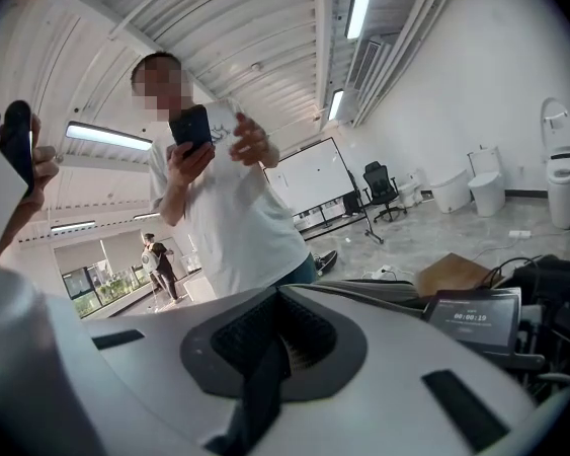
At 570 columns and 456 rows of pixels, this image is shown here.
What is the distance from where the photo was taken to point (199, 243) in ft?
1.519

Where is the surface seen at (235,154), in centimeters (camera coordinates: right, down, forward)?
(-10.7, -15.9, 29.8)

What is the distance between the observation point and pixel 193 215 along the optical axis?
1.474 feet

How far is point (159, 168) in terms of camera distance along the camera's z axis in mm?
427

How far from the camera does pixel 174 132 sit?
0.232 metres

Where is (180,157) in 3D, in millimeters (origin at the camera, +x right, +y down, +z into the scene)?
(-225, -149, 267)

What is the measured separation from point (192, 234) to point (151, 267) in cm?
359.7

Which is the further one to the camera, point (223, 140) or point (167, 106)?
point (223, 140)

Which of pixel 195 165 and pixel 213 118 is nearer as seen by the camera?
pixel 195 165

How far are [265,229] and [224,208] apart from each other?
0.144 m

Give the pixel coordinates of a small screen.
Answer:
(475, 318)

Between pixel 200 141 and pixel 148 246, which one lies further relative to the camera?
pixel 148 246

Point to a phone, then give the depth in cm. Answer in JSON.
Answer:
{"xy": [191, 126], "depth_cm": 24.1}

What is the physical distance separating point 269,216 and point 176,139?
0.344 metres

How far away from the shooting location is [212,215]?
0.434m

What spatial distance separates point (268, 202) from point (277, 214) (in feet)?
0.175

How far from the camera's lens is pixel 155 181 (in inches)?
16.98

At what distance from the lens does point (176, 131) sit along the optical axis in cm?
23.2

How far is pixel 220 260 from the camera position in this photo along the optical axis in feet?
1.455
